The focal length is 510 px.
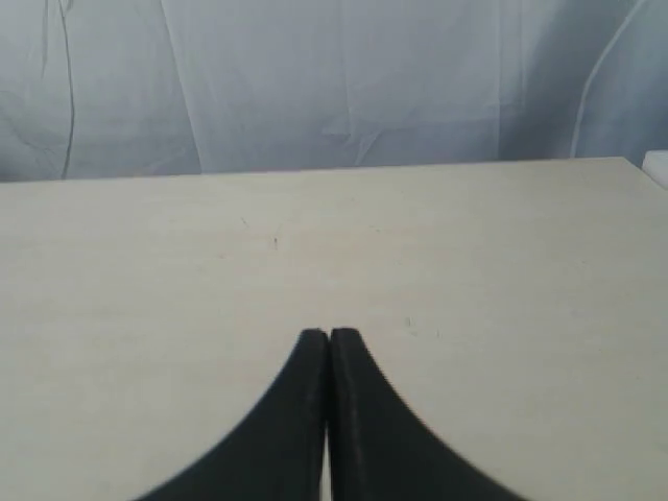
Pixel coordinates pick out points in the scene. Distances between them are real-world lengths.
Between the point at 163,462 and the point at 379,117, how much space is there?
22.94 inches

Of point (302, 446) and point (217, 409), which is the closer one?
point (302, 446)

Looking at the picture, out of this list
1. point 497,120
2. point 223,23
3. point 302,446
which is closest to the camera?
point 302,446

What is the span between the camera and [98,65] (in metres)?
0.750

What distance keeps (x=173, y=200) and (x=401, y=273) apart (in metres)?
0.306

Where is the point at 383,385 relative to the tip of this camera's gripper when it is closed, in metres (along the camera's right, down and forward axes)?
(0.009, -0.004, -0.029)

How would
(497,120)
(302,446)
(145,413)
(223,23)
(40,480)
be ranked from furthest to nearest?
(497,120) > (223,23) > (145,413) > (40,480) > (302,446)

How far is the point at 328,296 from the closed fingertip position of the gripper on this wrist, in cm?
32.3

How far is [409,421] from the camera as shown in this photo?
7.9 cm

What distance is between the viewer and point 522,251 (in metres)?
0.490

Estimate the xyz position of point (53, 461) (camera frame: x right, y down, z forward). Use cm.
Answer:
(-17.0, 14.2, 31.7)

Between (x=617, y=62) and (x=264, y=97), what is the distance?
0.502 metres

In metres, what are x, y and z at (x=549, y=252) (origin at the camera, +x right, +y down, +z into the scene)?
(0.203, 0.021, 0.486)

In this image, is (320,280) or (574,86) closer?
(320,280)

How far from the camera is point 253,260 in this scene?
0.498m

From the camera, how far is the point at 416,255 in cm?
49.1

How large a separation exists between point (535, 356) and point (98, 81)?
0.699 meters

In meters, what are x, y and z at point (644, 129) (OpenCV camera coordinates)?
(0.466, -0.148, 0.777)

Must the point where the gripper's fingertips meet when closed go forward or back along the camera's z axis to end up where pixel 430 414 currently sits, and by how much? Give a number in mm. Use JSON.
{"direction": "forward", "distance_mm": 212}

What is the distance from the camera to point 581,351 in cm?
37.4

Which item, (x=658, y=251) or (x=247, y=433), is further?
(x=658, y=251)

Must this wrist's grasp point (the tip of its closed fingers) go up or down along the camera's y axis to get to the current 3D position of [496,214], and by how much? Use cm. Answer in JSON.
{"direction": "up", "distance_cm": 4.8}

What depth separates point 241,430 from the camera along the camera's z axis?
7.6 centimetres

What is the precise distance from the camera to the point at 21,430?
1.111ft

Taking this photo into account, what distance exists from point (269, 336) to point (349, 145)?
1.499ft

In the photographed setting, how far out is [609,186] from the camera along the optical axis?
59.9cm

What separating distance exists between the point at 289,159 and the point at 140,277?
38.1cm
